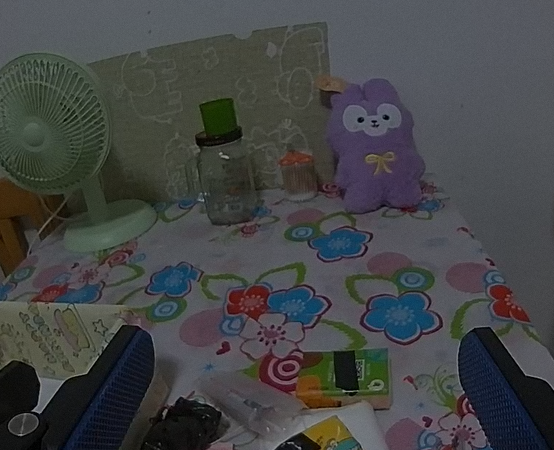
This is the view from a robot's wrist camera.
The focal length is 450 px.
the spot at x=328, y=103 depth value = 750 millimeters
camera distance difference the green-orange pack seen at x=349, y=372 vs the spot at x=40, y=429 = 266 millimeters
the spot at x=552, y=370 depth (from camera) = 318 millimeters
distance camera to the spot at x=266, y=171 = 811 millimeters
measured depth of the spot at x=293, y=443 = 264 millimeters
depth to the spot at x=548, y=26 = 647 millimeters
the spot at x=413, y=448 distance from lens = 286 millimeters
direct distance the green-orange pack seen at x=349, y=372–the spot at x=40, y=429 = 295 millimeters
